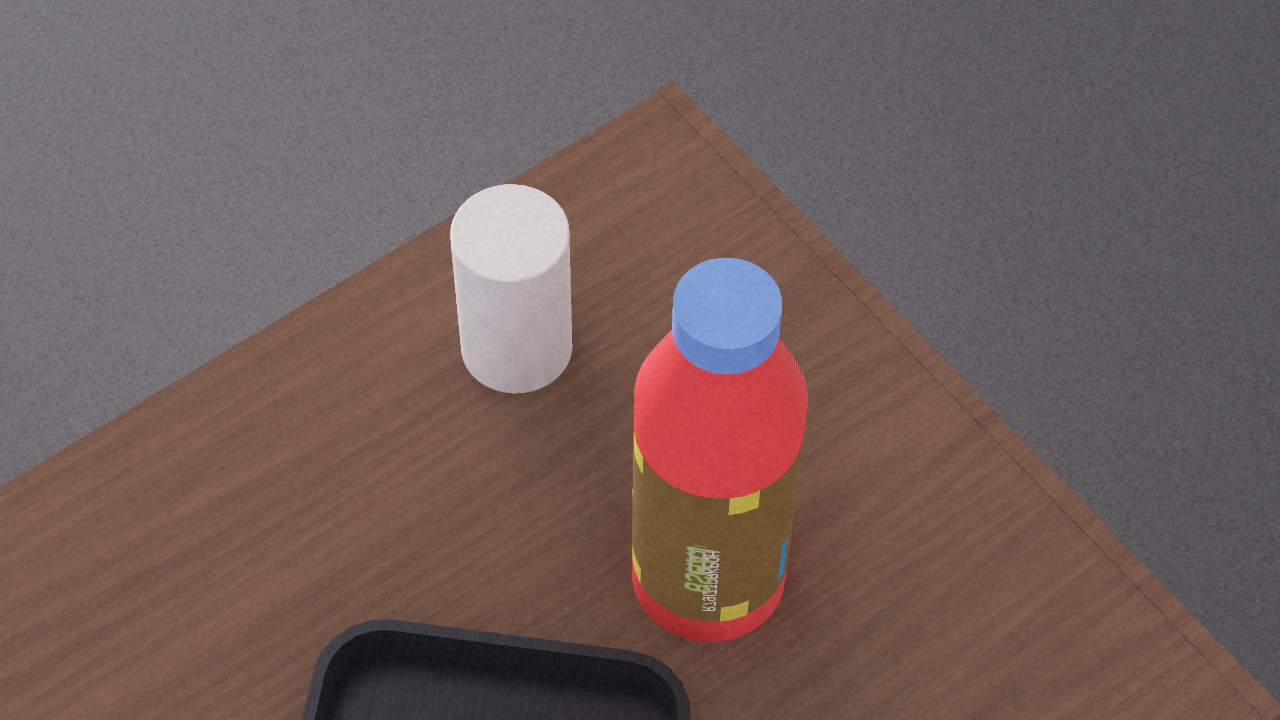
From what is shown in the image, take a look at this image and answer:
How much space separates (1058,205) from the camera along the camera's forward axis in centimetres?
181.6

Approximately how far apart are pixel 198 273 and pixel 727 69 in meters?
0.422

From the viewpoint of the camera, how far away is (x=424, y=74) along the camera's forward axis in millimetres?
1874

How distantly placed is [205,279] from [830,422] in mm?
995

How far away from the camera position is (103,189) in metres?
1.816

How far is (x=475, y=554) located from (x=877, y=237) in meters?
1.009

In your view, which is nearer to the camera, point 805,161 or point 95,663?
point 95,663

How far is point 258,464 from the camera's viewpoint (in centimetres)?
84.5

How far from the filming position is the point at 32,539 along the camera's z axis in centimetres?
82.9

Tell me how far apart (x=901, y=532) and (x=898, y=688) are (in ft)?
0.186

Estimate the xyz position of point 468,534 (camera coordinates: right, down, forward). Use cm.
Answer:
(-5.7, 5.8, 83.1)

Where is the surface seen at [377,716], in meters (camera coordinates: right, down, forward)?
(-0.083, 0.113, 0.793)

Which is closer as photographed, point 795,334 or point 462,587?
point 462,587

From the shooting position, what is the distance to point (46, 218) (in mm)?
1802

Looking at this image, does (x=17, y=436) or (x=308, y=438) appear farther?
(x=17, y=436)

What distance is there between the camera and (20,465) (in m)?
1.694

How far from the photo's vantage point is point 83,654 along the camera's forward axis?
31.76 inches
